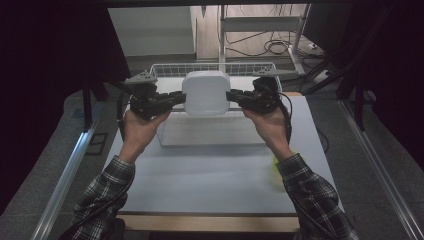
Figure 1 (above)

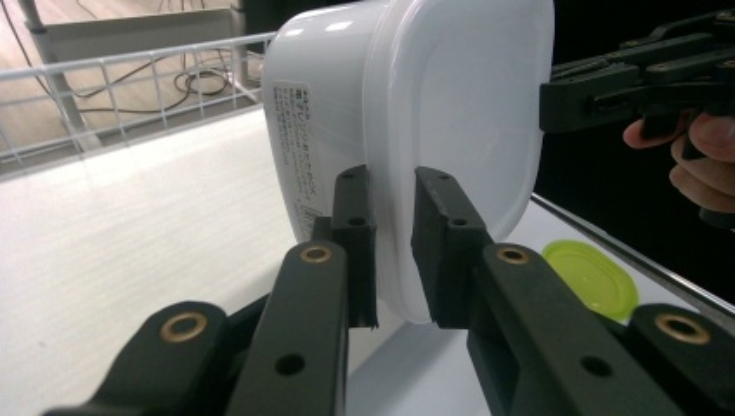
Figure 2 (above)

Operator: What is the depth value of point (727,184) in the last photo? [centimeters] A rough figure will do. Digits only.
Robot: 20
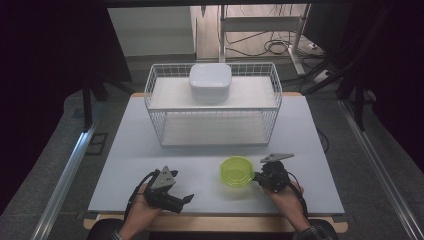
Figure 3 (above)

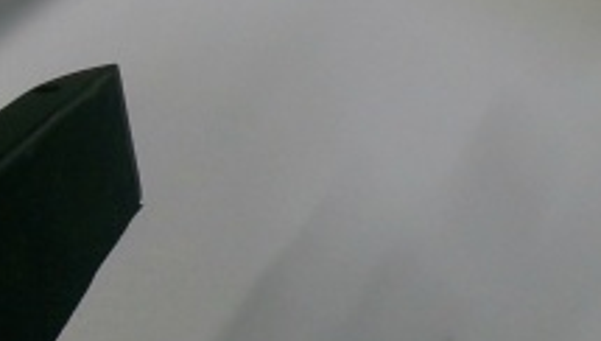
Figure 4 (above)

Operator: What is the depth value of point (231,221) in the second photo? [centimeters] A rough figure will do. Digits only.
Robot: 46
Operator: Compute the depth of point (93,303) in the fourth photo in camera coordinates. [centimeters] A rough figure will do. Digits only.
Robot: 14
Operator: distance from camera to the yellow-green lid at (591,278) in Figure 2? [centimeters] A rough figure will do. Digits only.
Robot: 42
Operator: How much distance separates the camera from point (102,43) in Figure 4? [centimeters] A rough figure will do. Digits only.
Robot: 18
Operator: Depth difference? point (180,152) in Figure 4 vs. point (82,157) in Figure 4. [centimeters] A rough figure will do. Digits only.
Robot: 7
